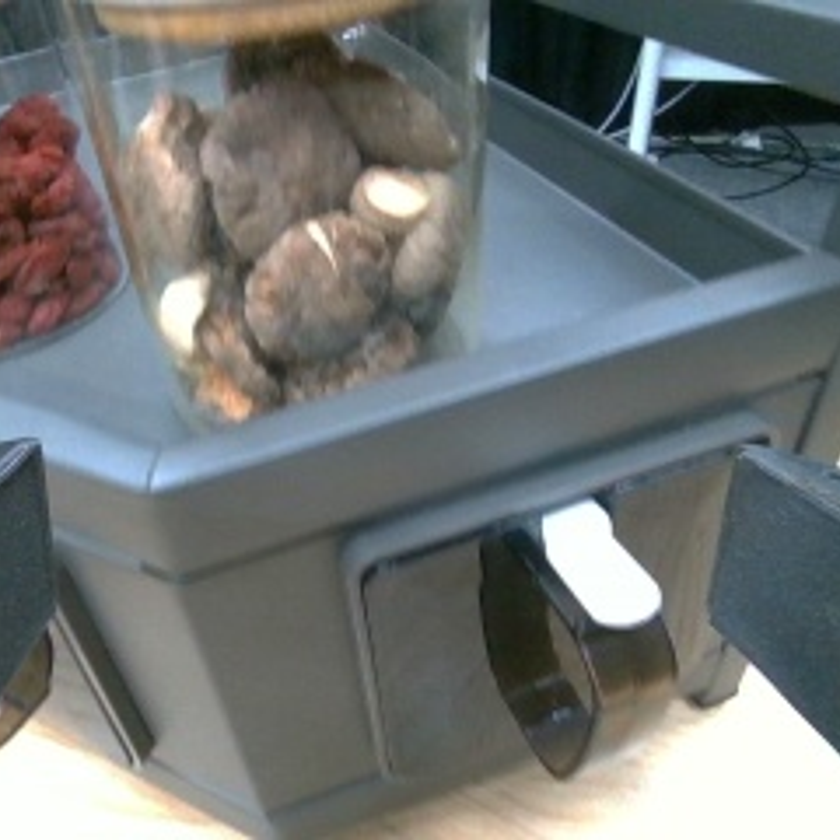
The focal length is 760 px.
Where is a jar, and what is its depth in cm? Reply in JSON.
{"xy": [285, 113], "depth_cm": 10.9}
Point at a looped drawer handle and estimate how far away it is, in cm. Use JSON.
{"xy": [589, 694], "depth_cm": 13.3}
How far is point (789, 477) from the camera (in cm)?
8.1
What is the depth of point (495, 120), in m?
0.232
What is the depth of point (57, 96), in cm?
16.6
